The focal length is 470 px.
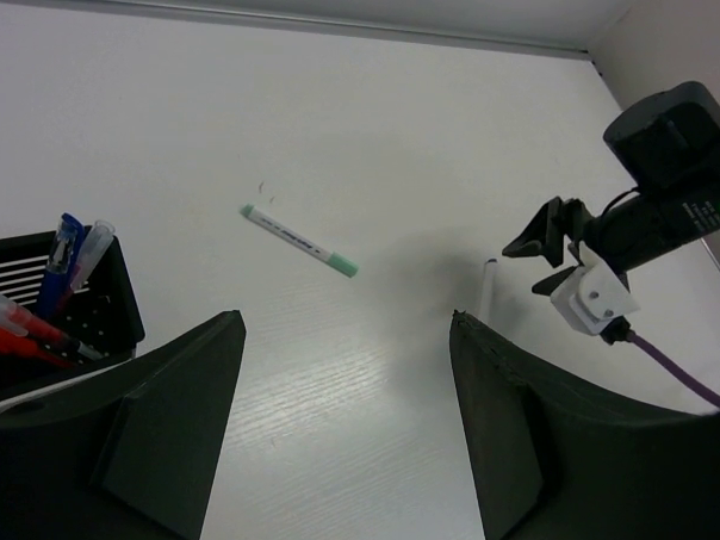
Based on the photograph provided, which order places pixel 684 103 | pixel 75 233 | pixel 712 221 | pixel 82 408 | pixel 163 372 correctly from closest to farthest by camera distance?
pixel 82 408 < pixel 163 372 < pixel 75 233 < pixel 684 103 < pixel 712 221

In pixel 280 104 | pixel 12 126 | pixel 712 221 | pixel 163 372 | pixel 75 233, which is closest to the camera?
pixel 163 372

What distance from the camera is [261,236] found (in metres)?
0.438

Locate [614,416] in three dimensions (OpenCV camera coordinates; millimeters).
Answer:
(36, 21, 66)

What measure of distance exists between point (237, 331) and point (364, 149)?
425mm

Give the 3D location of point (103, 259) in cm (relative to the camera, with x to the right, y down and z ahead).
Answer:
(-15.5, -0.7, 28.1)

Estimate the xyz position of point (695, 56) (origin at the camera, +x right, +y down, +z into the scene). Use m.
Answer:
(0.610, -0.388, 0.833)

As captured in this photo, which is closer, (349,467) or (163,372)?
(163,372)

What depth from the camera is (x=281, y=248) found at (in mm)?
442

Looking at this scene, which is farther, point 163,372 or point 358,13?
point 358,13

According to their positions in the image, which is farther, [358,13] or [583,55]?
[583,55]

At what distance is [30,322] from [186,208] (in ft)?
0.611

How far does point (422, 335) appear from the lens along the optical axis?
470 millimetres

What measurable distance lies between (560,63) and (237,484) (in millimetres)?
866

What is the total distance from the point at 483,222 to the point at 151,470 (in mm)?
533

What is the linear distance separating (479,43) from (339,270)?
21.54 inches

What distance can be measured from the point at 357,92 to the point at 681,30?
2.261ft

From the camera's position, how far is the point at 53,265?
10.29 inches

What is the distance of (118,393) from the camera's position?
83 millimetres

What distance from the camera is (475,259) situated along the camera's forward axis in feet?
1.789

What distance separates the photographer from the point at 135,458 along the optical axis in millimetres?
83

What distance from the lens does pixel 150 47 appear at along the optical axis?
472 mm

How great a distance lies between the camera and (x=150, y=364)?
0.100 meters
